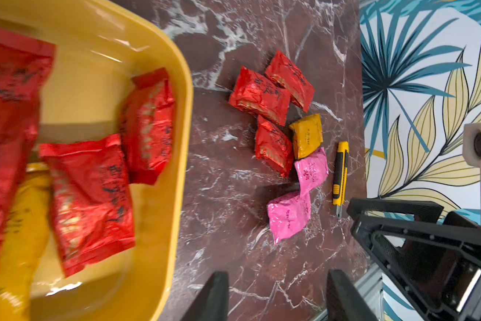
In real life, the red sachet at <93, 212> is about 93 millimeters long.
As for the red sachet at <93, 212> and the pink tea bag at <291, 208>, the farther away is the pink tea bag.
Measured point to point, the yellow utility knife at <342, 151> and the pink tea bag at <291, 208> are 230 millimeters apart.
